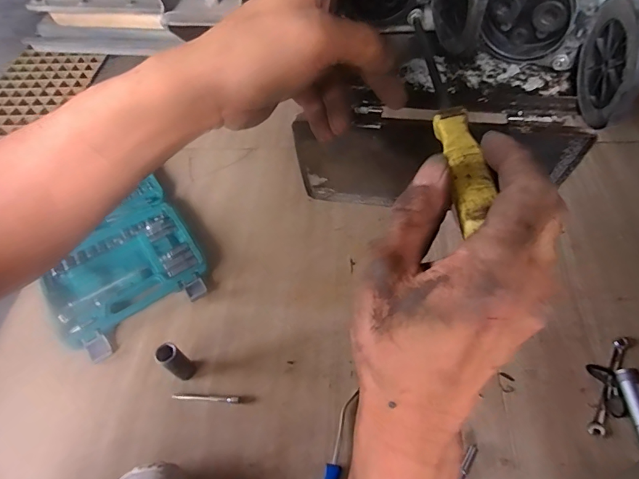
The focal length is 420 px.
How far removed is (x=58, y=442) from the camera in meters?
0.58

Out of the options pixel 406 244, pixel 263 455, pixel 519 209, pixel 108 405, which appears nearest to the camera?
pixel 519 209

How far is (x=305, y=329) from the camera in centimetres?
63.9

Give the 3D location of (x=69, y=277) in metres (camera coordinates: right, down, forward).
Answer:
(-0.414, 0.063, 0.720)

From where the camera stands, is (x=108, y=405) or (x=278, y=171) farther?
(x=278, y=171)

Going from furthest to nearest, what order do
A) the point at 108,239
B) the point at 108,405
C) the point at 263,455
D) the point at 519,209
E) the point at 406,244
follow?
the point at 108,239
the point at 108,405
the point at 263,455
the point at 406,244
the point at 519,209

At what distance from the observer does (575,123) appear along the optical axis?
30.4 cm

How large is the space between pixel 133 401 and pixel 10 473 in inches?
6.31

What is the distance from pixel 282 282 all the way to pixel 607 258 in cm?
52.8

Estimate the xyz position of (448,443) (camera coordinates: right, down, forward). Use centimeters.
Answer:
(5.9, 9.3, 18.7)

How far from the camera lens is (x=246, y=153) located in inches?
34.91

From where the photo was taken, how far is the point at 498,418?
0.54 meters

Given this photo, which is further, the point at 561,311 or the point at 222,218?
the point at 222,218

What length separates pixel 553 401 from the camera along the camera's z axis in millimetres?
528

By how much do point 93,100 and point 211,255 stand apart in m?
0.51

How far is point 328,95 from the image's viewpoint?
0.879 ft

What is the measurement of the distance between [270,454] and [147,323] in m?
0.28

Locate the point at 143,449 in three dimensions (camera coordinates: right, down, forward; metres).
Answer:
(-0.232, 0.277, 0.565)

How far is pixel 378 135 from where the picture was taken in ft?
1.13

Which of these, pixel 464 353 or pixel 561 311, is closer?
pixel 464 353

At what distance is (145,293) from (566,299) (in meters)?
0.65

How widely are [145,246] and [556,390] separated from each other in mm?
672

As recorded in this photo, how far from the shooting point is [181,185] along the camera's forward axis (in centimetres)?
83.2
